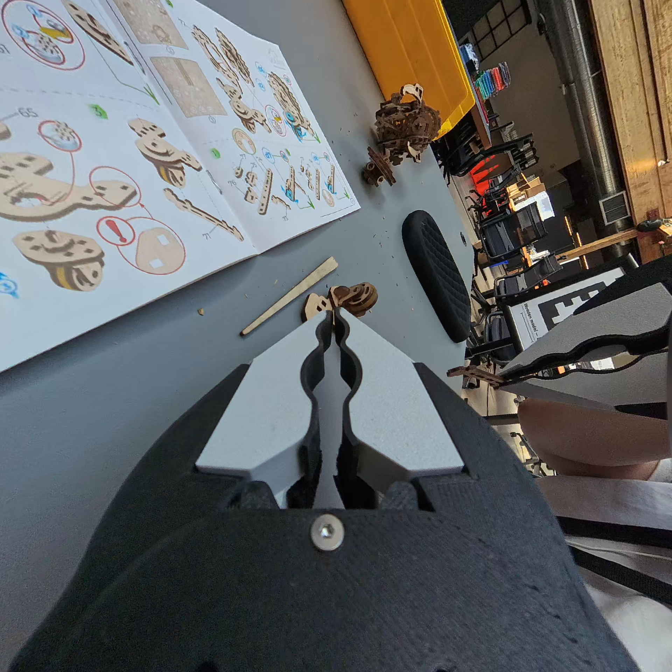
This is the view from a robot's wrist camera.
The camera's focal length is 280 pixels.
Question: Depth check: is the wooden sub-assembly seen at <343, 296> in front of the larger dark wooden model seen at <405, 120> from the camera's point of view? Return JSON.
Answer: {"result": true}

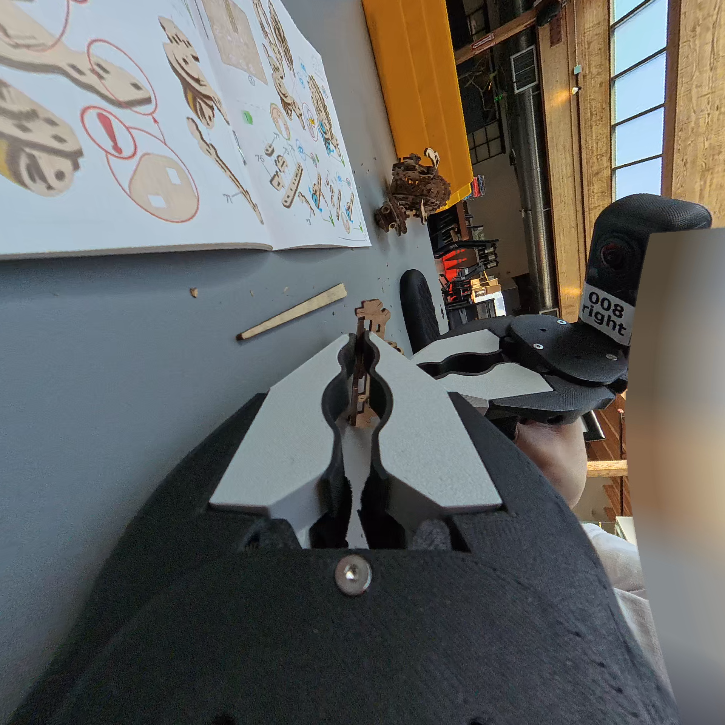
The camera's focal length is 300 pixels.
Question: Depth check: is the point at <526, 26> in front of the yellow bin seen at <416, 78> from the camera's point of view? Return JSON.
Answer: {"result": false}

